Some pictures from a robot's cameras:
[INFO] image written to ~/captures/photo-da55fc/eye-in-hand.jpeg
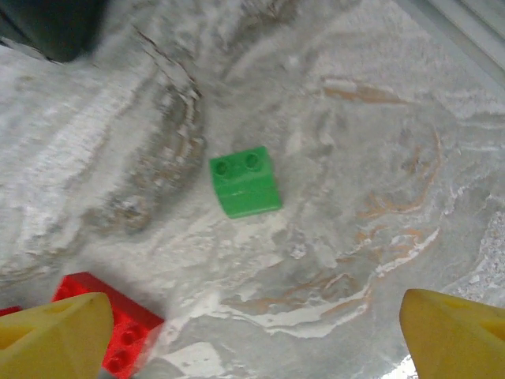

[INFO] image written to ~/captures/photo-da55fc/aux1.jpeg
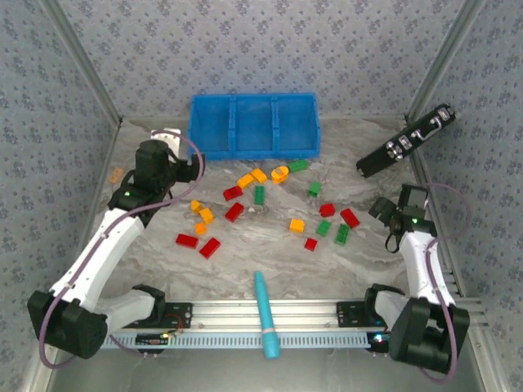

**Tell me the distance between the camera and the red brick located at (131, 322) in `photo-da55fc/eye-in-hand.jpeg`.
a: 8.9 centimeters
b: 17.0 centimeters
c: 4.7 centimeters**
b

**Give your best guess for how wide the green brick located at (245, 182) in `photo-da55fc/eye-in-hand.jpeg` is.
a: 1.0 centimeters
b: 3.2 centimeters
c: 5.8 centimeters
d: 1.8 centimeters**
b

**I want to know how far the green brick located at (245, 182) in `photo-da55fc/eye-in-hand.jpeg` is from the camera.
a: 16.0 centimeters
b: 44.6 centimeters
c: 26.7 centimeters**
a

